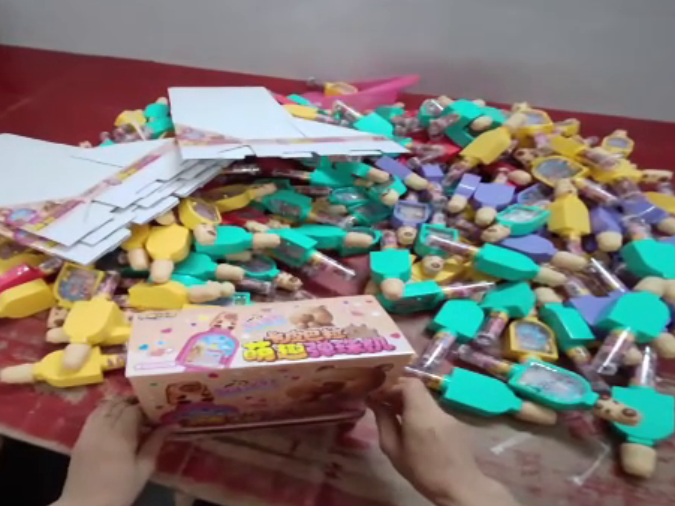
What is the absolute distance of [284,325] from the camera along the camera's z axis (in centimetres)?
37.8

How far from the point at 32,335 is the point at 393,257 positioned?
1.632 feet

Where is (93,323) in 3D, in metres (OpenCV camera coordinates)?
(-0.284, 0.108, 0.500)

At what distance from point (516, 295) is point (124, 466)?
0.541 meters

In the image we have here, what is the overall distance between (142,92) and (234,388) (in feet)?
3.194

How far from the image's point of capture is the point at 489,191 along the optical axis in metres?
0.803

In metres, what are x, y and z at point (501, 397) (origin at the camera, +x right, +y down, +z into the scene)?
(0.174, 0.212, 0.563)

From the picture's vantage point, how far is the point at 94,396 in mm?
488

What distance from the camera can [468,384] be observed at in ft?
1.876

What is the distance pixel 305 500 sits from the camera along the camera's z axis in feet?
1.481

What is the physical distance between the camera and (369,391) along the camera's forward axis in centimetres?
40.5

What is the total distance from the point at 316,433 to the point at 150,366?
0.270 m

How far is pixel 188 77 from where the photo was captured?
1.104 metres

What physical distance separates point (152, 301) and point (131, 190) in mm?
201

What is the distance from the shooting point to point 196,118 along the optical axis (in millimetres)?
777

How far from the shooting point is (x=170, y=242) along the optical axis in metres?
0.575

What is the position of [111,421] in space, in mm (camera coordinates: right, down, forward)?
(-192, 192, 363)

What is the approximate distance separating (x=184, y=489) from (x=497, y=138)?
796mm
